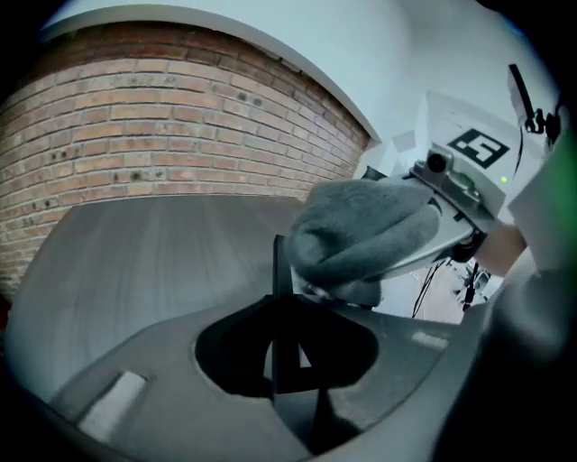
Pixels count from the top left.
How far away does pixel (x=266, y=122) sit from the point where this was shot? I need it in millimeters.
537
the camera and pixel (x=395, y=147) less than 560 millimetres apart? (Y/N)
N.
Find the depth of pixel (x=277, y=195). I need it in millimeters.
827
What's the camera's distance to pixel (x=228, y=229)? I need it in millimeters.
417
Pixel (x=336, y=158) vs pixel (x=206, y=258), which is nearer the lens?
pixel (x=206, y=258)
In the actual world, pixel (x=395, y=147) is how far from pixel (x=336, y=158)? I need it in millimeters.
726
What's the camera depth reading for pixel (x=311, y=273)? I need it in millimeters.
67
